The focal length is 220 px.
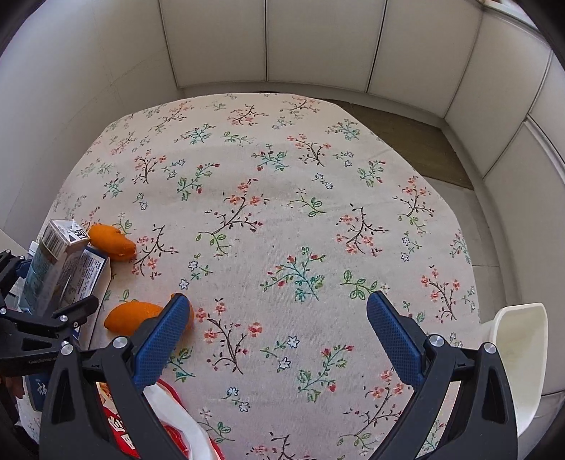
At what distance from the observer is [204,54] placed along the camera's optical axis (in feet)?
2.017

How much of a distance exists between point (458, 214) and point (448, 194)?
79 mm

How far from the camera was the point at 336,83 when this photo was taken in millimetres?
715

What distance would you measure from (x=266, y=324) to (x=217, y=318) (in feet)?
0.128

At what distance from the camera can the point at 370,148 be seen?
26.3 cm

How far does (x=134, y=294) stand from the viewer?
0.533ft

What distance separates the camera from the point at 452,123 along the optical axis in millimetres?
666

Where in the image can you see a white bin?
(519, 359)

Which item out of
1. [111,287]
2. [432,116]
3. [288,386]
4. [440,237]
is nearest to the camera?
[288,386]

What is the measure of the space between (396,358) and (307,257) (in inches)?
4.78

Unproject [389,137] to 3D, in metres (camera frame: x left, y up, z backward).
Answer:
(-0.399, 0.347, -0.707)

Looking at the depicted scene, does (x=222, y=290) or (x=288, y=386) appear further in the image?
(x=222, y=290)

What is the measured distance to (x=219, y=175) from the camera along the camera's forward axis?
0.222 metres

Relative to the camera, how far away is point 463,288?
16.9 centimetres

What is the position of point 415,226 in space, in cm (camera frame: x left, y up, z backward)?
(-14.1, 0.4, -20.6)

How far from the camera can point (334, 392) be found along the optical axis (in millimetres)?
130

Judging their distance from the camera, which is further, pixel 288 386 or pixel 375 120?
pixel 375 120

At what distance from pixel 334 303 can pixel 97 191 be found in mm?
313
